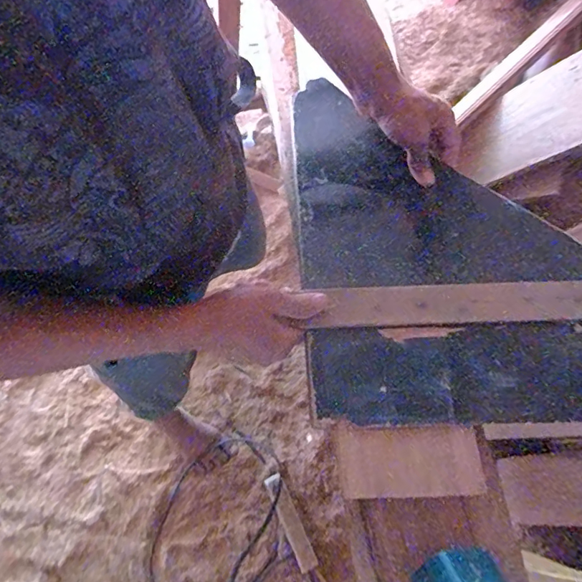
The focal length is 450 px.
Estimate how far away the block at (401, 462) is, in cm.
43.0
